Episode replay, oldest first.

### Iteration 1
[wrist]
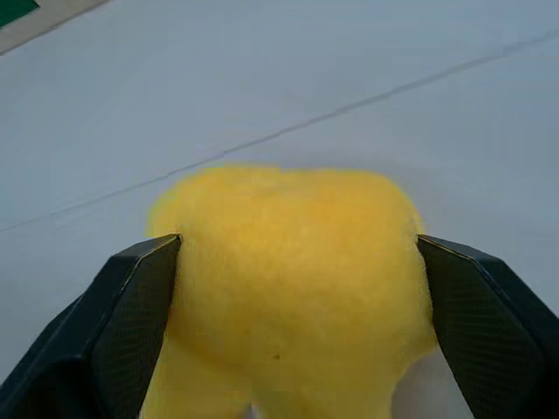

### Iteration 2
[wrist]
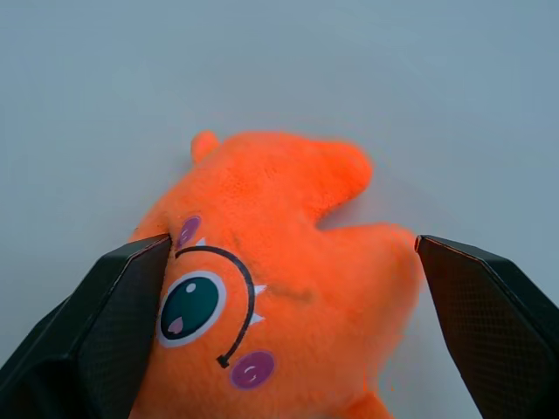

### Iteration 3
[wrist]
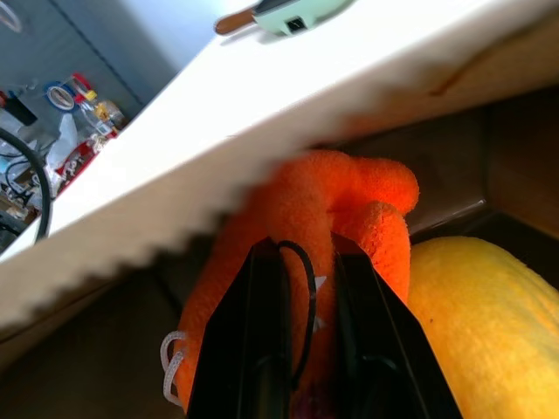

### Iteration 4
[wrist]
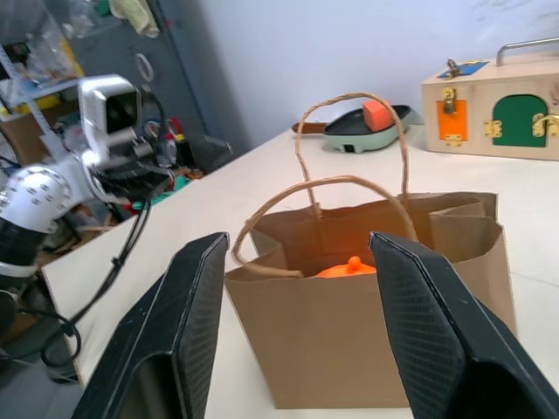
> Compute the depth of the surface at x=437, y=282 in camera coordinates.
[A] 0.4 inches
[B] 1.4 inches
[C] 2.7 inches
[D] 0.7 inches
C
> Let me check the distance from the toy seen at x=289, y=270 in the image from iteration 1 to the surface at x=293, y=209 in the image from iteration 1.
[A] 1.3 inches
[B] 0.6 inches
B
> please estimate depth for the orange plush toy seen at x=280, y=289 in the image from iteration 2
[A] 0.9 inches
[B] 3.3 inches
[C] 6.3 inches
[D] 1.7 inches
B
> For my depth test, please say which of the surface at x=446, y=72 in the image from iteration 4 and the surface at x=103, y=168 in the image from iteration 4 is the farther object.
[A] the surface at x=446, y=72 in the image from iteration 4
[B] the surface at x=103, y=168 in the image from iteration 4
A
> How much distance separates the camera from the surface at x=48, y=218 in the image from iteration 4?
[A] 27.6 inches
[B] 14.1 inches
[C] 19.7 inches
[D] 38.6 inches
B
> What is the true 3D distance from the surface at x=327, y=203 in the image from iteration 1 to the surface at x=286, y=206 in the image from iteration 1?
0.4 inches
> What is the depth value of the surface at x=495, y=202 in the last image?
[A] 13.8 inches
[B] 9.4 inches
B
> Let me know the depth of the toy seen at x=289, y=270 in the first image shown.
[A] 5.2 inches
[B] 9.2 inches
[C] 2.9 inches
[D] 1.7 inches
C
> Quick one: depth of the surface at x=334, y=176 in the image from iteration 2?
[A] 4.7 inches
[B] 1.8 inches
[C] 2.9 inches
A
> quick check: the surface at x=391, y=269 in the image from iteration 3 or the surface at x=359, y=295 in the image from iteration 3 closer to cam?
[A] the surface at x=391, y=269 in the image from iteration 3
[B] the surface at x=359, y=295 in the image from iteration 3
B
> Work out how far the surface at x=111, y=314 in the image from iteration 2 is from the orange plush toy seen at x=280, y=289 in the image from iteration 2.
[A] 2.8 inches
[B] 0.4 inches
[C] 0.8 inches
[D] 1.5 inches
D
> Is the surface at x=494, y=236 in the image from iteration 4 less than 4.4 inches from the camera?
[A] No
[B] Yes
A
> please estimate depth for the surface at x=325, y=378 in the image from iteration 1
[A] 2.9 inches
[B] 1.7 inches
A
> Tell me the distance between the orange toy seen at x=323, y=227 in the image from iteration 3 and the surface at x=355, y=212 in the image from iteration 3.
0.9 inches
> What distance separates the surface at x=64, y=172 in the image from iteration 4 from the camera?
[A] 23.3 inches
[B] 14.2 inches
B
